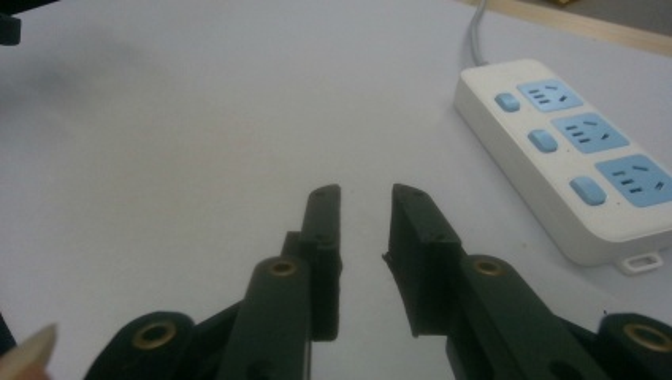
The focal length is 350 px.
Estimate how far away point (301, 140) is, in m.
0.269
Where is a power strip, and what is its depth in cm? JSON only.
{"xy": [591, 184], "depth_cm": 19.0}
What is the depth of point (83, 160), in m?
0.263
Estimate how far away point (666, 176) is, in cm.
19.3
